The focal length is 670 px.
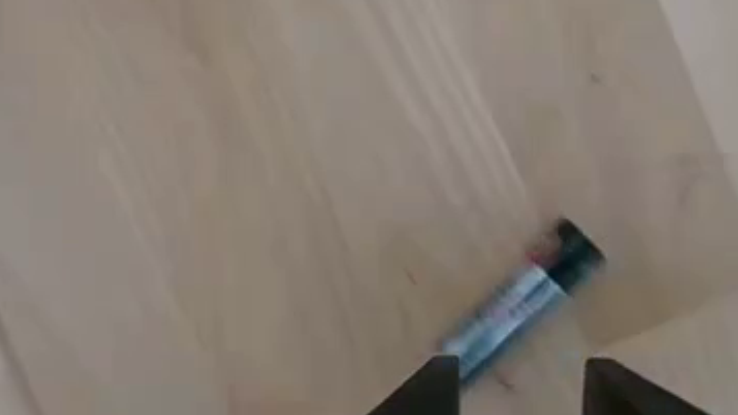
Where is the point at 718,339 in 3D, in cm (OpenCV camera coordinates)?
(8.8, 3.3, 15.5)

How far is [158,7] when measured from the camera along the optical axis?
181mm

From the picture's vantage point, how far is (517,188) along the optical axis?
0.17m

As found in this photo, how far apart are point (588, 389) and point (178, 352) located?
0.12 meters

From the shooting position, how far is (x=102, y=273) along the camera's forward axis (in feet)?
0.60

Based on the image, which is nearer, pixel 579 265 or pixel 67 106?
pixel 579 265

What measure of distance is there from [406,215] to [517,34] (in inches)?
2.08

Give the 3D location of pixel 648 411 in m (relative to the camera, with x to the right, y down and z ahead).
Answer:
(0.035, 0.025, 0.077)

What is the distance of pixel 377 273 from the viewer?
0.17 meters

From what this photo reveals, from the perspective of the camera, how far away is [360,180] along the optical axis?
172mm

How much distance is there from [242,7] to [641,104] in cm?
10.2

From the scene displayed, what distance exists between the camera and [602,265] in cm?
16.1

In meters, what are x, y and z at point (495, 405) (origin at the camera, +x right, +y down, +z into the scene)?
(0.032, 0.051, 0.164)

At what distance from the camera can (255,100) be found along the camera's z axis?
0.18m

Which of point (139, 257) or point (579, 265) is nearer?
point (579, 265)

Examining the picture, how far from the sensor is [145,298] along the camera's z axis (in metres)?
0.18

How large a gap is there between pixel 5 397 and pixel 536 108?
0.517 feet

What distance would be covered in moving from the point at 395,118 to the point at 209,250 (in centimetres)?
5.8

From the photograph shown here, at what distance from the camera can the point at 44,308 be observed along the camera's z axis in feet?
0.61

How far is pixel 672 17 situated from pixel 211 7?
0.377 feet
